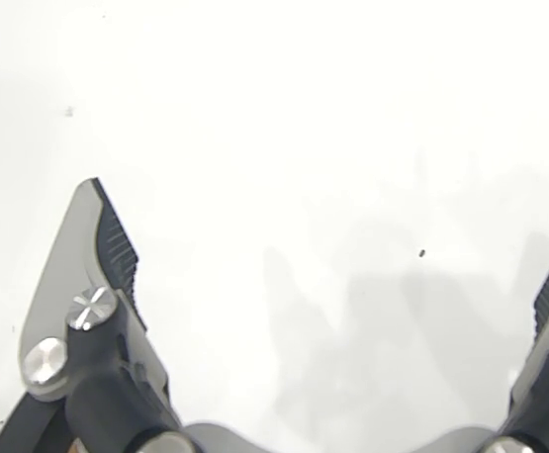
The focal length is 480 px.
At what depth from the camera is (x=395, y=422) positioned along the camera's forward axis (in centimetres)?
20.2

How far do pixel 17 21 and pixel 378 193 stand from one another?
34.9 cm

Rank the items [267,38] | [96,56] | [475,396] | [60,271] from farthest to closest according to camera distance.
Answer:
[96,56] → [267,38] → [475,396] → [60,271]

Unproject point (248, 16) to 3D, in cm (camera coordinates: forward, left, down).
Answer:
(29.8, 1.5, -13.8)

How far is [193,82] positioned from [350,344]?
0.185m

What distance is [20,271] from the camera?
0.998 feet

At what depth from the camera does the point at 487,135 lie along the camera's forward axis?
0.713 ft

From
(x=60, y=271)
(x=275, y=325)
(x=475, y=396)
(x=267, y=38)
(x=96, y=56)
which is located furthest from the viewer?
(x=96, y=56)

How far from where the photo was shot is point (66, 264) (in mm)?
95

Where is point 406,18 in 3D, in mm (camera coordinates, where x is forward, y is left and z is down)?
(252, -77, -119)

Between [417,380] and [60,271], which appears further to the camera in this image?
[417,380]

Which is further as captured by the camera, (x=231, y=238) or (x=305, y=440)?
(x=231, y=238)

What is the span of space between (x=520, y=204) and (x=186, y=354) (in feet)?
0.568

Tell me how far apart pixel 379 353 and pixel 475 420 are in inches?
1.76

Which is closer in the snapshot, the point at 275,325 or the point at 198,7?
the point at 275,325

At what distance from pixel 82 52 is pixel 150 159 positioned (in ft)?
0.404

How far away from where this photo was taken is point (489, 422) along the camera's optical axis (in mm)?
188

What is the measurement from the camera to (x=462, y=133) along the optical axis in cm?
22.2

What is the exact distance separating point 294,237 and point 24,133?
22.3 cm

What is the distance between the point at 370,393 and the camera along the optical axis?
209mm

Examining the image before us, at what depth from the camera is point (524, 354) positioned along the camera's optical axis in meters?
0.188

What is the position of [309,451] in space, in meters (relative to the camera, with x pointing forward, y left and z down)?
(0.212, -0.016, 0.093)

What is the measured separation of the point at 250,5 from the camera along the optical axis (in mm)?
300
